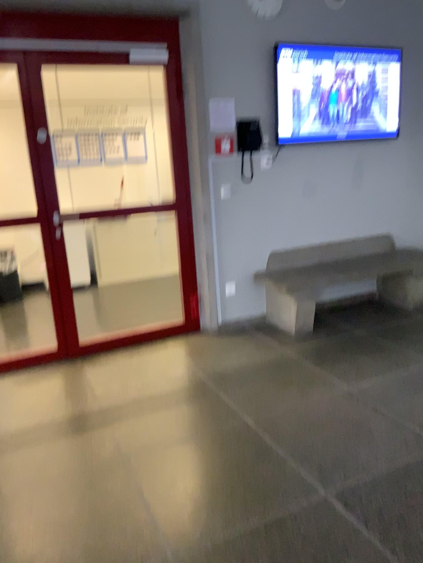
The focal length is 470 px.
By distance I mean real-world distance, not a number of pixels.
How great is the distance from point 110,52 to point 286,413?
2.61m

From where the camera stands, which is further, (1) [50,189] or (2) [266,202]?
(2) [266,202]

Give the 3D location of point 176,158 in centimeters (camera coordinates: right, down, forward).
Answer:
(-26, -90, 362)

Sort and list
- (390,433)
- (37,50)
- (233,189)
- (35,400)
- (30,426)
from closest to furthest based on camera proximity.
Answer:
(390,433) < (30,426) < (35,400) < (37,50) < (233,189)

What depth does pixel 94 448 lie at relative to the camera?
7.67ft

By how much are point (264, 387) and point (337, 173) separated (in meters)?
2.16

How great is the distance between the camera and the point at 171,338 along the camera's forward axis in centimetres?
374

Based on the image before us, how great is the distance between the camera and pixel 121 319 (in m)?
4.32

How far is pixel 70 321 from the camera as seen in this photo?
351 cm

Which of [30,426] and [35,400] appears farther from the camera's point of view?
[35,400]

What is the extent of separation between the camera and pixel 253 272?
3973 millimetres

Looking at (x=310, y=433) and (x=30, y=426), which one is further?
(x=30, y=426)

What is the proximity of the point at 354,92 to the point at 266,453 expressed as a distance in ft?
10.1

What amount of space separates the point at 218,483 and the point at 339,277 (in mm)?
2157

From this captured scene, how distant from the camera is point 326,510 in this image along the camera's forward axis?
1.85m

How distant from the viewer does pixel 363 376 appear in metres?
2.93

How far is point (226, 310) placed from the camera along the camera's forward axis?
13.0ft

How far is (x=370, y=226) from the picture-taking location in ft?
14.3

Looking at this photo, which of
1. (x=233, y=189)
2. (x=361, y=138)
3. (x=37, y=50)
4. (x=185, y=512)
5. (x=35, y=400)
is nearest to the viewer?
(x=185, y=512)

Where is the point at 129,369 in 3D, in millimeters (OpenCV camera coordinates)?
(-553, 647, 3225)

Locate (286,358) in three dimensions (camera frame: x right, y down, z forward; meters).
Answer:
(0.52, 0.58, 3.25)

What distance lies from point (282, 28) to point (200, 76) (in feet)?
2.59

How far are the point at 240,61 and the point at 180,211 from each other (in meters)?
1.21
